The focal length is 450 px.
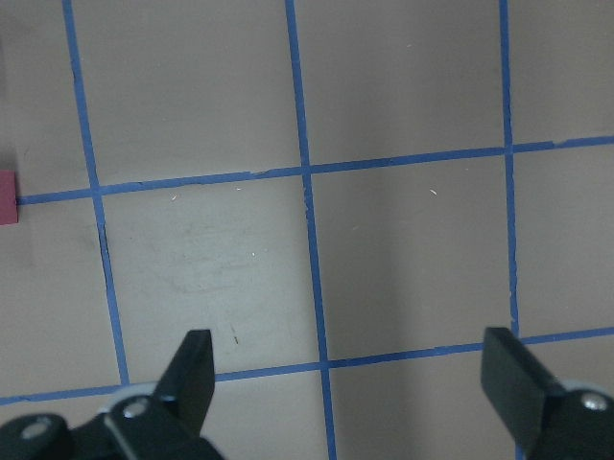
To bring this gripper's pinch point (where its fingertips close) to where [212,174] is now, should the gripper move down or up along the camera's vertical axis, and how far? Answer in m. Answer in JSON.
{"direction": "up", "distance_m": 0.100}

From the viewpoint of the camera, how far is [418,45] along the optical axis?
1.663 ft

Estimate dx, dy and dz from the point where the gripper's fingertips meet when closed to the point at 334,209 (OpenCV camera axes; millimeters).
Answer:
(11, -61, 366)

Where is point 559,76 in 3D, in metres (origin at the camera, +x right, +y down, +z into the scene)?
(0.285, -0.178, 0.519)

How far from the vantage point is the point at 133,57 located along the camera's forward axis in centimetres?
49.2

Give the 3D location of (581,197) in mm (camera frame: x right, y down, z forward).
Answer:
(322, -37, 539)

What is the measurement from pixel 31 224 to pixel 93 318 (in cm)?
12.8

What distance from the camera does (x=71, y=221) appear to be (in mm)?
511

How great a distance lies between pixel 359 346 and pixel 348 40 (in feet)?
1.174

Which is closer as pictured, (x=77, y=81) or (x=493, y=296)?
(x=77, y=81)

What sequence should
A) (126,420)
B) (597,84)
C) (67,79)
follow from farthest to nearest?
1. (597,84)
2. (67,79)
3. (126,420)

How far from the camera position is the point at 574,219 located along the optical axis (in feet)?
1.778

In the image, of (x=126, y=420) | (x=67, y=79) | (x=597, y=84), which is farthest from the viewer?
(x=597, y=84)

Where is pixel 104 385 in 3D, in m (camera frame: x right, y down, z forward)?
(-0.253, 0.189, 0.537)

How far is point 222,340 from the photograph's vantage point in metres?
0.538

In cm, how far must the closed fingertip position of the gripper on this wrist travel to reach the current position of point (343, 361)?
41.0

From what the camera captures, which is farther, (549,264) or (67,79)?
(549,264)

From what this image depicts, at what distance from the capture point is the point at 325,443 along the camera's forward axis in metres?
0.560

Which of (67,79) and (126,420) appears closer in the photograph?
(126,420)

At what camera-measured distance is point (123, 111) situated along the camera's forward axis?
19.64 inches

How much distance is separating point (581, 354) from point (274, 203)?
42.9 cm

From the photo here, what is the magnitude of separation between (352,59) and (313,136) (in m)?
0.096

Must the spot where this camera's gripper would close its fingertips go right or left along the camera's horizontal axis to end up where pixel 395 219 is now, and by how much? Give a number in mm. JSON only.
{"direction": "right", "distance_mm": 84}

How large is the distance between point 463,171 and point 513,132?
0.073m

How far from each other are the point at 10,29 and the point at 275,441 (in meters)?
0.562

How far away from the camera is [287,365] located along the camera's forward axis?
54.6 centimetres

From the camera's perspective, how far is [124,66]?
49.3 centimetres
